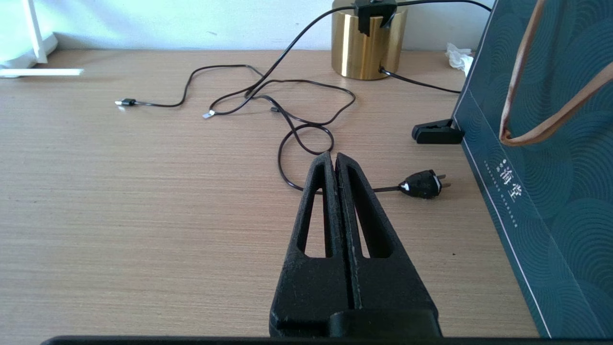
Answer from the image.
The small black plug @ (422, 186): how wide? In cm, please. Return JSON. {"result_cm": 3.1}
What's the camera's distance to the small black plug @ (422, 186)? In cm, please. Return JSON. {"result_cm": 33.7}
